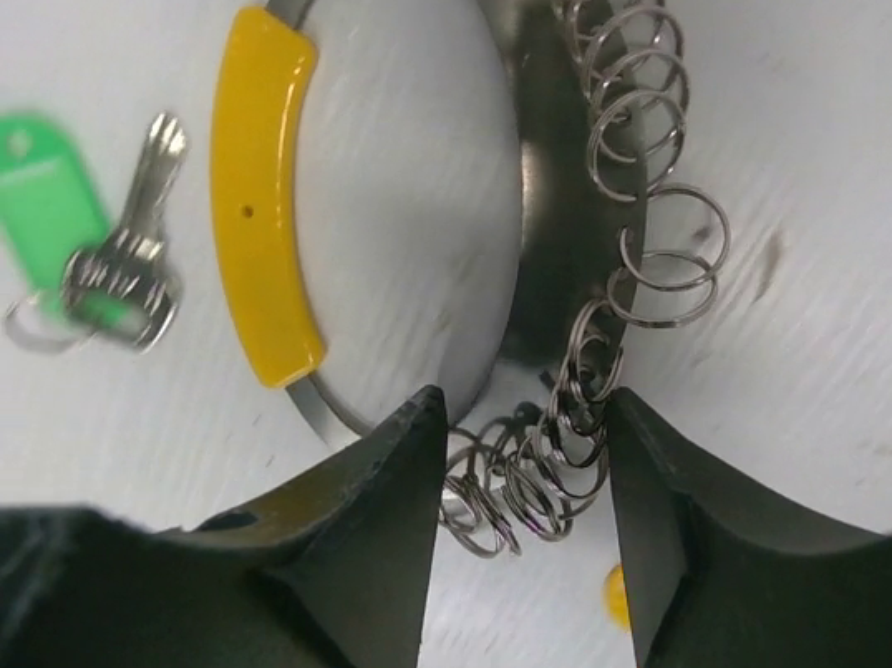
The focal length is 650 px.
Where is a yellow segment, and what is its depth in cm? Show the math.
Position in the image: (267, 65)
Edge pixels: (260, 8), (271, 386)
Span in pixels = √((271 − 260)² + (386 − 8)²) = 378 px
Real span ≈ 8.1 cm
Depth = focal length × real span ÷ span in pixels = 650 × 8.1 ÷ 378 = 13.9 cm
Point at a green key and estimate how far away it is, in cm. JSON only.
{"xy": [53, 214], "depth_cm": 14.3}
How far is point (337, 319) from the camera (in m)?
0.150
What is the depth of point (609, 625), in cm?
16.9
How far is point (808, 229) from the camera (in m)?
0.139
